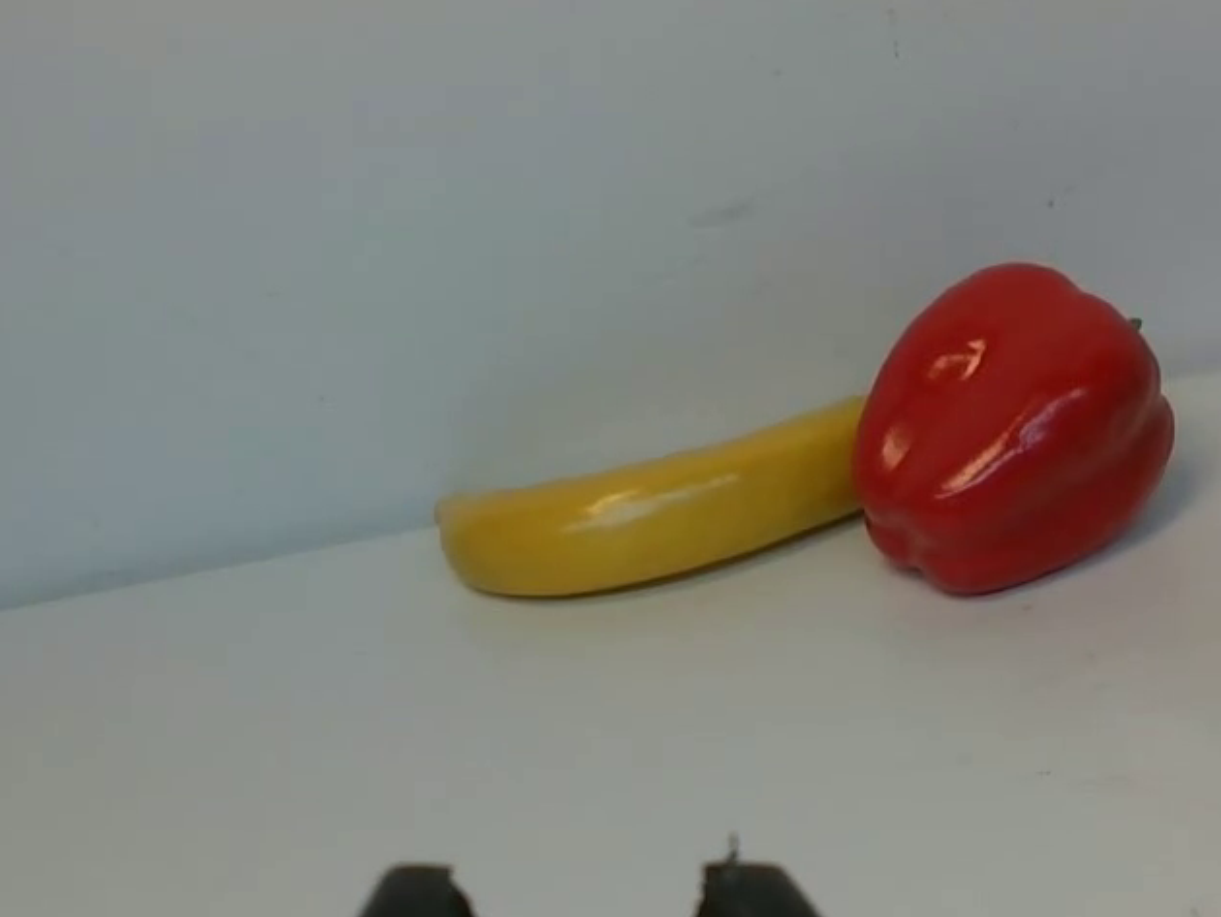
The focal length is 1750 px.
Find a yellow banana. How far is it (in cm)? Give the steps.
Location: (621, 528)
Endpoints: (649, 459), (677, 574)
Size in pixels = √((677 − 649)² + (574 − 459)²) = 118 px
Physical size ≈ 3.5 cm
Distance = focal length × physical size ÷ size in pixels = 1750 × 3.5 ÷ 118 = 51.9 cm
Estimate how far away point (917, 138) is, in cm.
53.4
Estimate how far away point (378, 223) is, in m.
0.543
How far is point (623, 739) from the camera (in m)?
0.473
